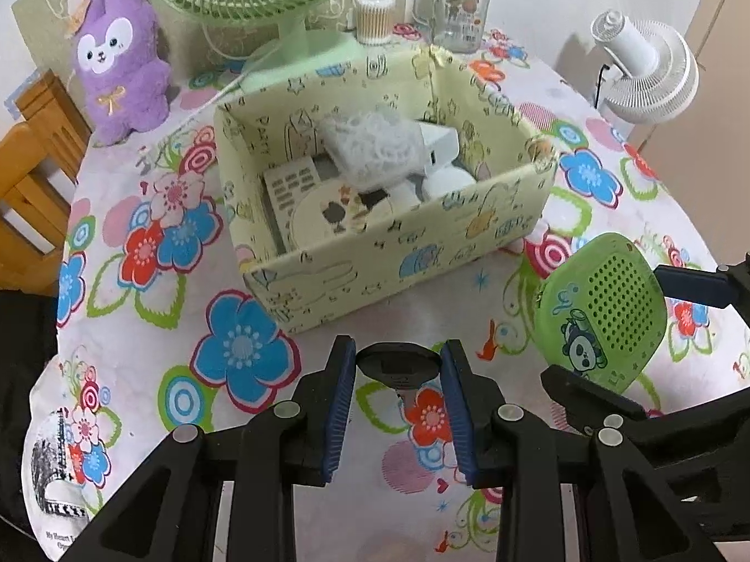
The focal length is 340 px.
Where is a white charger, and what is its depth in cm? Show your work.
Location: (438, 146)
Endpoints: (437, 125), (443, 168)
Size in the image = √((443 - 437)² + (168 - 125)²) = 43 px
Physical size ≈ 3.6 cm
Distance from the camera = focal length × physical size / size in the image = 340 × 3.6 / 43 = 28.5 cm
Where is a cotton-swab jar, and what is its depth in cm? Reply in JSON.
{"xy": [374, 16], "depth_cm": 38.8}
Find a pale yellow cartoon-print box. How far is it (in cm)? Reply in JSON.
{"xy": [391, 254], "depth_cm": 18.2}
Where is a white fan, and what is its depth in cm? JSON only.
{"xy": [651, 72], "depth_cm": 50.6}
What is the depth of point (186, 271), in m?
0.251
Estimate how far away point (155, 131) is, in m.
0.341
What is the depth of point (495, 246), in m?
0.246
